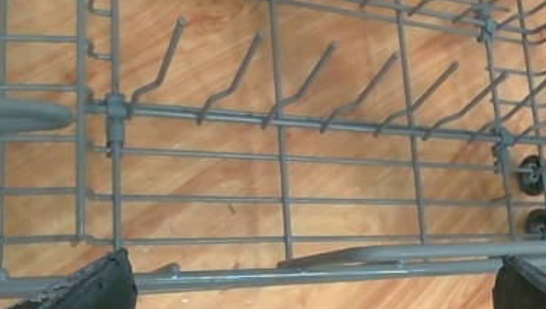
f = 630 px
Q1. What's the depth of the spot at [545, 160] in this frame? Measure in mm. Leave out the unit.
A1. 526

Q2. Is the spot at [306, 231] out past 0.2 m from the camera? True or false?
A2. True.

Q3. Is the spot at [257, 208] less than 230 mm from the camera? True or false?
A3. False.

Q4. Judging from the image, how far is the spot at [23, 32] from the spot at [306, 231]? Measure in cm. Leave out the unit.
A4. 22.7

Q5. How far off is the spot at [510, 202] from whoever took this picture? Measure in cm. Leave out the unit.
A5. 49.8

